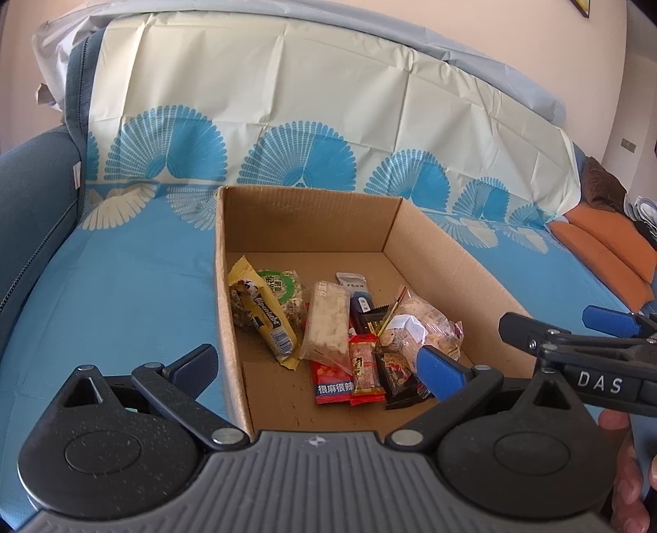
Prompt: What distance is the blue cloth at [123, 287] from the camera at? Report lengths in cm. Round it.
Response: 36

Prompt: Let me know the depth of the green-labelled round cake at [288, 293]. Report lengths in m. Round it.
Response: 0.34

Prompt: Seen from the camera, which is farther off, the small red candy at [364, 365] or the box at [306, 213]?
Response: box

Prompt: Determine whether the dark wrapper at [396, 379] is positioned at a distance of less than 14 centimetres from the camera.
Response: no

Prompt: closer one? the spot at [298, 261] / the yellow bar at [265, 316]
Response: yellow bar at [265, 316]

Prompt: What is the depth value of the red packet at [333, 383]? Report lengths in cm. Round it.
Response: 27

